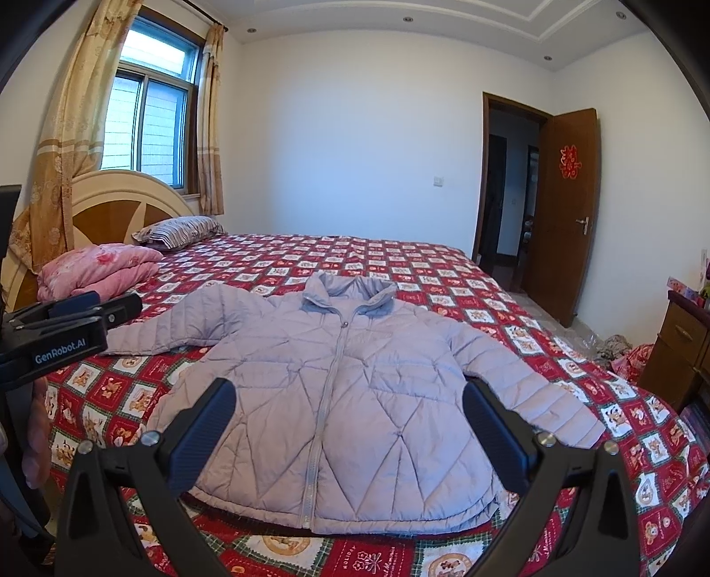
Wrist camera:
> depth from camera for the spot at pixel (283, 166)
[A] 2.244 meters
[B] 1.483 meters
A
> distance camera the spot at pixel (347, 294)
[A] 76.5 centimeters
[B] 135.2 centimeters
A
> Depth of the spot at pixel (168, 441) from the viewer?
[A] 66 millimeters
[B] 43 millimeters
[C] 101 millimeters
A
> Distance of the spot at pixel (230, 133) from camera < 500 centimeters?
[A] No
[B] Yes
B
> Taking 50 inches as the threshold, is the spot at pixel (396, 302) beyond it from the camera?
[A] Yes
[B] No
B
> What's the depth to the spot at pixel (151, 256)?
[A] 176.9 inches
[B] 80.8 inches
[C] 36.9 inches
C
